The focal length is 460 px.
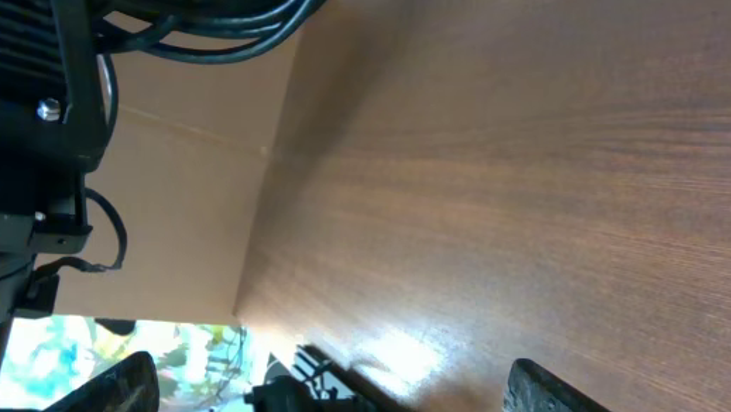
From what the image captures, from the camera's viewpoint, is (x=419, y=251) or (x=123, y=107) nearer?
(x=419, y=251)

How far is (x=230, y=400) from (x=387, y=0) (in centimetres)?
65.3

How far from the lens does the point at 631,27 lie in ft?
1.395

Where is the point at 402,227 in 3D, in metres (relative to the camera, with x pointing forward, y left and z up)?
(0.616, -0.049, -0.030)

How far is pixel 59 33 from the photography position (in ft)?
0.440

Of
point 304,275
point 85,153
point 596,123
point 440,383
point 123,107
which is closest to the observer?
point 85,153

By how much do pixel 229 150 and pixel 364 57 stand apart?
38.5 centimetres

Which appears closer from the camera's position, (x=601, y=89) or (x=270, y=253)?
(x=601, y=89)

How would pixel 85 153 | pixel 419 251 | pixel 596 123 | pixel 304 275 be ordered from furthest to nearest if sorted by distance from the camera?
pixel 304 275 → pixel 419 251 → pixel 596 123 → pixel 85 153

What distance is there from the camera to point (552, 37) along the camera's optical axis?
49.2cm

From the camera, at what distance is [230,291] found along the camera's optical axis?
3.398ft

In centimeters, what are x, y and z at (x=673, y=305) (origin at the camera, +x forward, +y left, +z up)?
(34.9, -22.7, -7.4)

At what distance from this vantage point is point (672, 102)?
0.383m

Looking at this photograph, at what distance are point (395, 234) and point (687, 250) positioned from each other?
338 millimetres

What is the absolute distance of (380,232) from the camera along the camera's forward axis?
2.150 feet

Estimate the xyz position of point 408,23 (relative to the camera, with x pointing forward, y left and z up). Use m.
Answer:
(0.711, -0.064, 0.279)

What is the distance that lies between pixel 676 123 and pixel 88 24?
40.8 cm

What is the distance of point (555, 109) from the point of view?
1.537 feet

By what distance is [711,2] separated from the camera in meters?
0.377

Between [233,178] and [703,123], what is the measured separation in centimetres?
85.2

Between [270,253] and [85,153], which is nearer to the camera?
[85,153]

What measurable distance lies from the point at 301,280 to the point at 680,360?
0.584 m

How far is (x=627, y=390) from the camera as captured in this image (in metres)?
0.360
